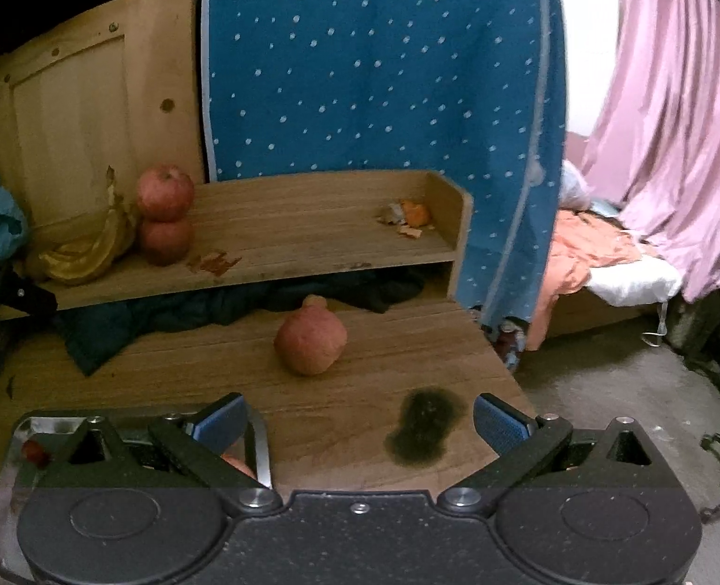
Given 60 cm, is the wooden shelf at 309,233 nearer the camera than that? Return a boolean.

true

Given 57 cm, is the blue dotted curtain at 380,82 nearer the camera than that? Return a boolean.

true

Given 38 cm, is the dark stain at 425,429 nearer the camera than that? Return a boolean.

true

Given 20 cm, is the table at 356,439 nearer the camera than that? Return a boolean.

false

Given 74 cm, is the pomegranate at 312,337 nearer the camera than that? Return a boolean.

true

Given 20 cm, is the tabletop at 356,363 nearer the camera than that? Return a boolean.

false

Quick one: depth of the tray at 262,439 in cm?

25.9 cm

